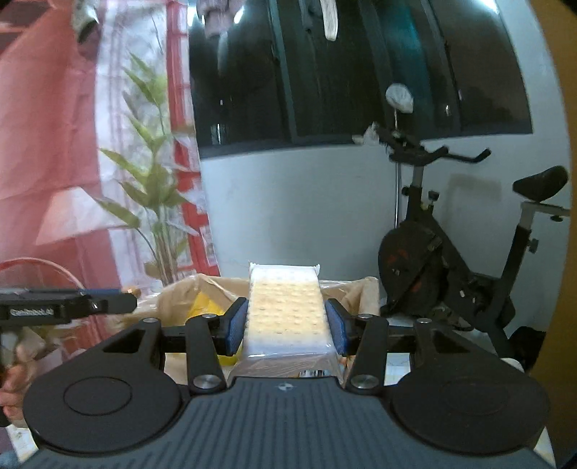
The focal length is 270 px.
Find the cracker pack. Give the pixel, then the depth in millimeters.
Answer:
(287,314), 125 millimeters

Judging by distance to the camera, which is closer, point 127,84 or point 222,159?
point 127,84

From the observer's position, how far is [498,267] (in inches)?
37.91

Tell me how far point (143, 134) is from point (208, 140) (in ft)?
2.01

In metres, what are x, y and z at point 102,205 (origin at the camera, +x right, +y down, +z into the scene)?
(-0.485, -0.091, 0.583)

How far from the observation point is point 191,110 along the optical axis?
828 mm

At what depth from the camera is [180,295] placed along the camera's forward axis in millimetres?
379

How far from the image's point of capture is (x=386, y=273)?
1431 mm

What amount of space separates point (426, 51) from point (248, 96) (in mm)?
1161

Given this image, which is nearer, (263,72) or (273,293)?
(273,293)

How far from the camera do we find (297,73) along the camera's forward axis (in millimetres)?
1368

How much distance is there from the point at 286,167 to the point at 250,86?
53.2 centimetres

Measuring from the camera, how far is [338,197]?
141.6 cm

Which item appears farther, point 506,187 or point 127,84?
point 506,187

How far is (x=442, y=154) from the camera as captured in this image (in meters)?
0.76

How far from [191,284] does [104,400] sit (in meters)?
0.38

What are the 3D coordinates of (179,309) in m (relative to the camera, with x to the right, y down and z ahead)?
(-0.160, 0.104, 0.368)

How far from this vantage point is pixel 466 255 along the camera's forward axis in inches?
45.64
